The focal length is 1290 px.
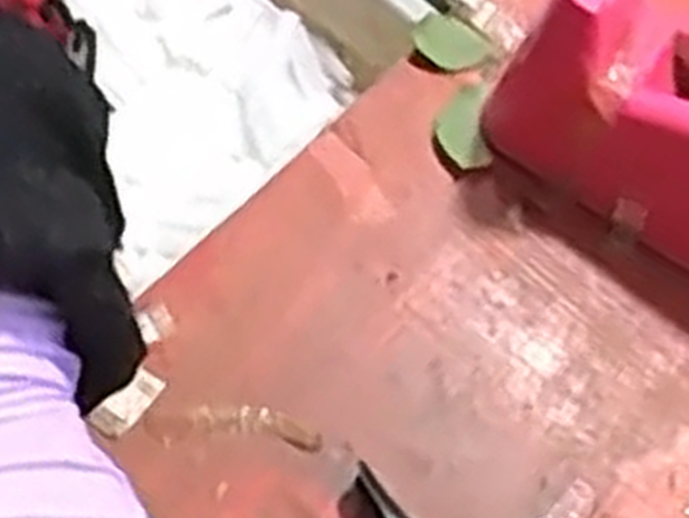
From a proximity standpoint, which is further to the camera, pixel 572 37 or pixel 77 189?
pixel 572 37

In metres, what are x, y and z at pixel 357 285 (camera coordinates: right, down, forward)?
(0.005, 0.011, 0.538)

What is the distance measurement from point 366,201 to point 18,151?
0.29 m

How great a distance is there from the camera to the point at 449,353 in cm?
52.6

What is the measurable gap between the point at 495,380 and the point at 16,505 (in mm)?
285

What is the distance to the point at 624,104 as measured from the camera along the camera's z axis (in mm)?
503

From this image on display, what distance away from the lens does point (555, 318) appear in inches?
20.94

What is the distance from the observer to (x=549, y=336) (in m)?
0.53

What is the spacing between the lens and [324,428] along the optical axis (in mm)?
506

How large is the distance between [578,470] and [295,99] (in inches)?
28.90

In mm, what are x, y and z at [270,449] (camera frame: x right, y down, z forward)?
(-29, 75, 503)

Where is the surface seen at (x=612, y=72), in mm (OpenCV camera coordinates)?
(104, -72, 501)

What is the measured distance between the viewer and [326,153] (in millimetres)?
564

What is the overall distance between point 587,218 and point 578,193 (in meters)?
0.01

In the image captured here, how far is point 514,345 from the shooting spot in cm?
52.7

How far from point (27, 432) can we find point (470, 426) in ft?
0.87

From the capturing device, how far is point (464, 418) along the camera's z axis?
1.689ft

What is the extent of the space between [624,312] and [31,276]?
316mm

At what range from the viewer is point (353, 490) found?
492 millimetres
